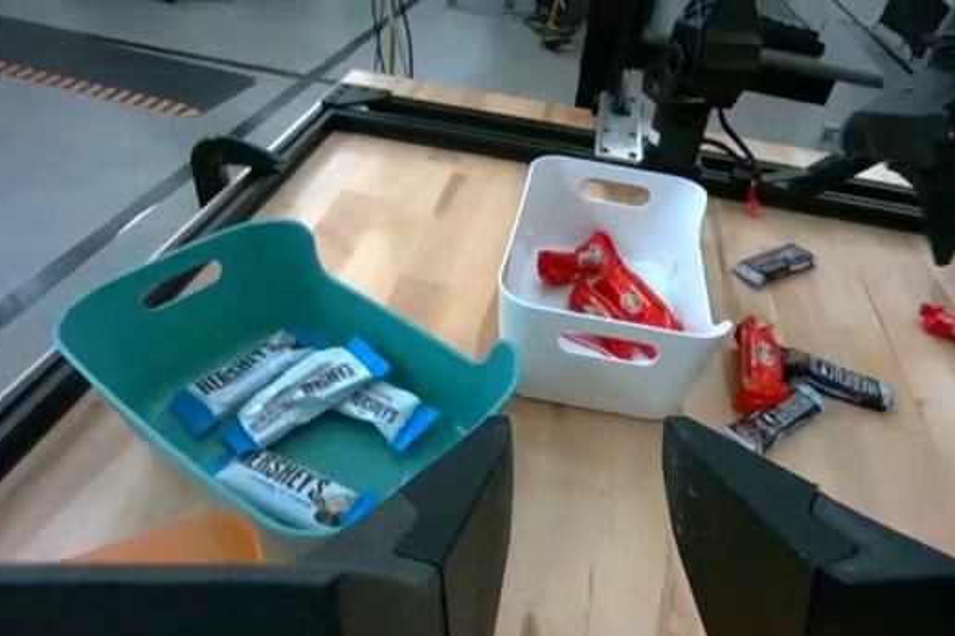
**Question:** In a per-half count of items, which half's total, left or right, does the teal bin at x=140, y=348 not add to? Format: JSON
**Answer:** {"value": "right"}

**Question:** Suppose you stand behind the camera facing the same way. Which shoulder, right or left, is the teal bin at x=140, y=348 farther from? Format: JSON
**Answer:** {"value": "right"}

